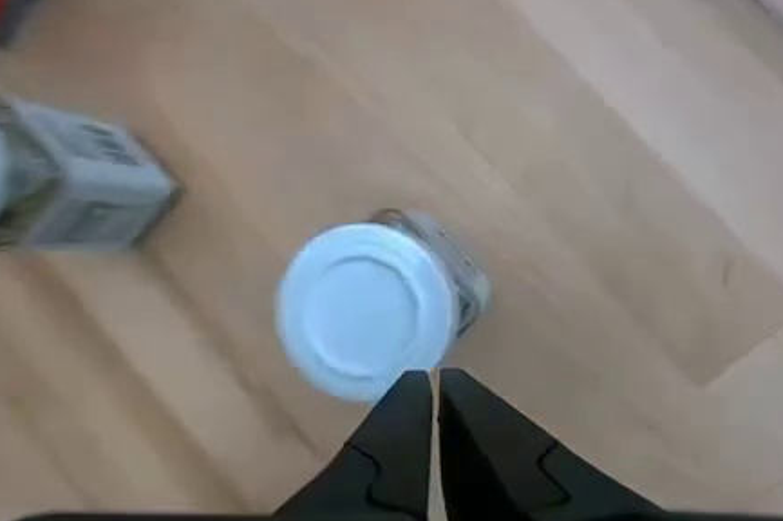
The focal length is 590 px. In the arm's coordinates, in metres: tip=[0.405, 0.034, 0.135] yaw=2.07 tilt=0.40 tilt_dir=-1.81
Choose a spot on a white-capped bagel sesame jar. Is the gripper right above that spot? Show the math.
White-capped bagel sesame jar: at (371, 310)
Going straight down, the gripper lands at: (503, 306)
Gap right in the image ≈ -0.023 m
Gap up in the image ≈ 0.010 m
Image right, in the arm's axes = (cos(yaw), sin(yaw)) = (cos(2.07), sin(2.07)) = (-0.479, 0.878)
Image up, in the arm's axes = (-sin(yaw), cos(yaw)) = (-0.878, -0.479)
Move = gap right · image right + gap up · image up = -0.023 · (-0.479, 0.878) + 0.010 · (-0.878, -0.479) = (0.002, -0.025) m
Goal = tip + move = (0.405, 0.034) + (0.002, -0.025) = (0.407, 0.009) m
Distance to move = √(0.002² + (-0.025)²) = 0.025 m
Lined up (within 0.02 m)? 0.025 ≥ 0.02, so no
